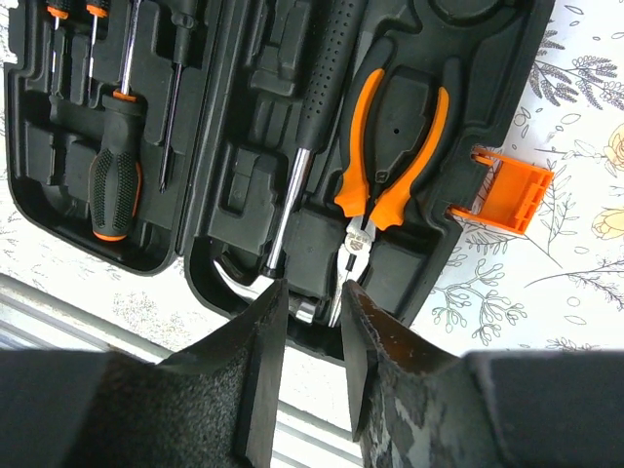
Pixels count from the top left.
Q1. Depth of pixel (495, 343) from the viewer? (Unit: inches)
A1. Estimated at 9.2 inches.

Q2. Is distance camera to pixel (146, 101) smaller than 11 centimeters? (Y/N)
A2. N.

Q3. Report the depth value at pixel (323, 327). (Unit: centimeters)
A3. That's 24.2 centimeters.

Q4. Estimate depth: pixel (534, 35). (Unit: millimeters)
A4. About 162 millimeters.

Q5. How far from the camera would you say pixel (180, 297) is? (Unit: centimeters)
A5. Maybe 29.5 centimeters.

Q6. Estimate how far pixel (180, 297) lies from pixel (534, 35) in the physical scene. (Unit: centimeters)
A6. Looks like 27.4 centimeters.

